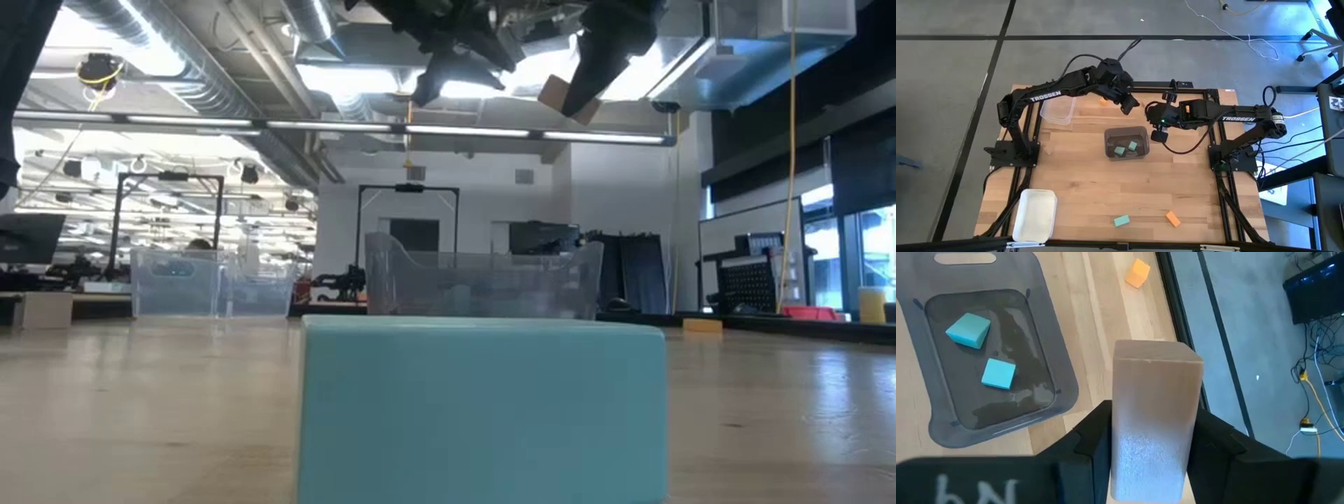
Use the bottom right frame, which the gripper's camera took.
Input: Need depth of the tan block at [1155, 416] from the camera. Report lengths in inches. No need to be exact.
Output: ~3 in
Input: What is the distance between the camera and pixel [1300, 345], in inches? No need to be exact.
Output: ~91 in
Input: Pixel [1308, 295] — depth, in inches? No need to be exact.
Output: ~87 in
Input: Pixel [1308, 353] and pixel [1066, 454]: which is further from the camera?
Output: Pixel [1308, 353]
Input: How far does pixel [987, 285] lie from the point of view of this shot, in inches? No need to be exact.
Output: ~12 in
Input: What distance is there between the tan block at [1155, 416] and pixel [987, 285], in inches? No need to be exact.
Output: ~13 in
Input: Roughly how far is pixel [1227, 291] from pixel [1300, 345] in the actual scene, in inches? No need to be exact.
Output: ~43 in
